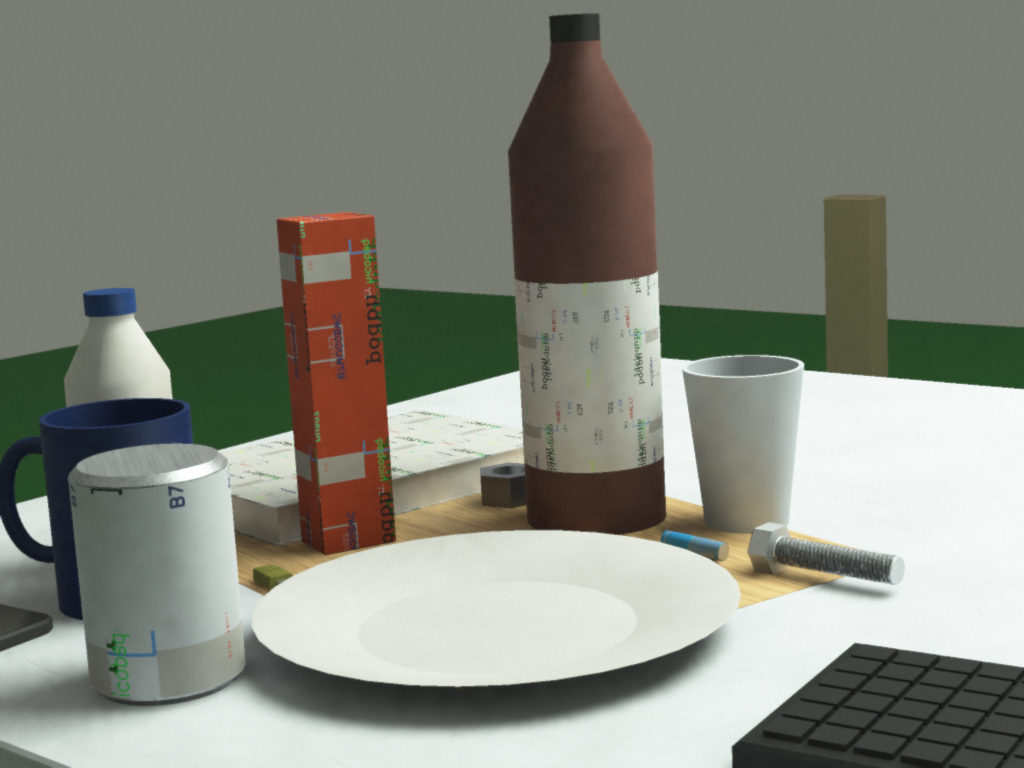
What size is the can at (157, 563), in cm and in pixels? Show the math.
True size ≈ 12.5 cm
Edges: (145, 445), (172, 703)
Size in pixels = sqrt((172 - 145)^2 + (703 - 445)^2) = 259 px
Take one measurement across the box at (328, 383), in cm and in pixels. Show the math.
True size ≈ 5.7 cm
Edges: (290, 387), (384, 379)
Size in pixels = sqrt((384 - 290)^2 + (387 - 379)^2) = 94 px
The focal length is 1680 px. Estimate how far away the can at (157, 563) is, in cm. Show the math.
Distance from the camera = focal length * true size / size in pixels = 1680 * 12.5 / 259 = 81.1 cm
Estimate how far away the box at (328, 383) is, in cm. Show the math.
Distance from the camera = focal length * true size / size in pixels = 1680 * 5.7 / 94 = 101.9 cm
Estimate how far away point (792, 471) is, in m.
1.014
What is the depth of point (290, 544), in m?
1.037
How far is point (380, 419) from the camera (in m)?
1.013
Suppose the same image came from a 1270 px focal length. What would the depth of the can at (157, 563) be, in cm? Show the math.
Distance from the camera = focal length * true size / size in pixels = 1270 * 12.5 / 259 = 61.3 cm
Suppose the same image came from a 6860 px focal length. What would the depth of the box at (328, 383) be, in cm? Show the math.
Distance from the camera = focal length * true size / size in pixels = 6860 * 5.7 / 94 = 416.0 cm
